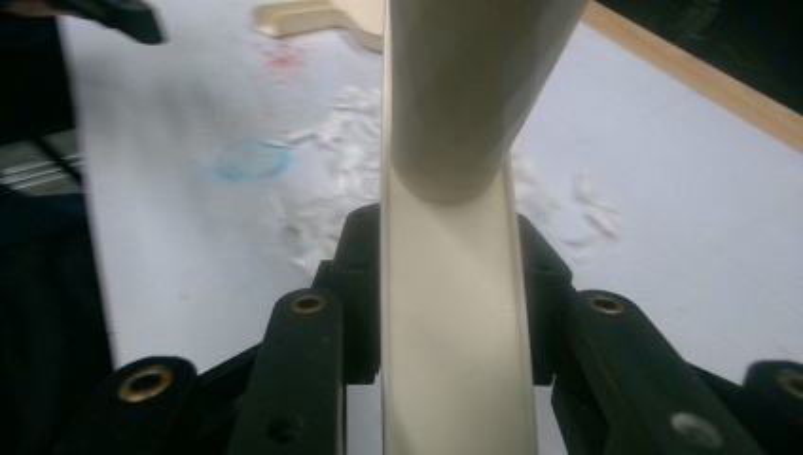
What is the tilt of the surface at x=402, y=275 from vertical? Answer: 82 degrees.
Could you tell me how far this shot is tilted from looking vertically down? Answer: 38 degrees.
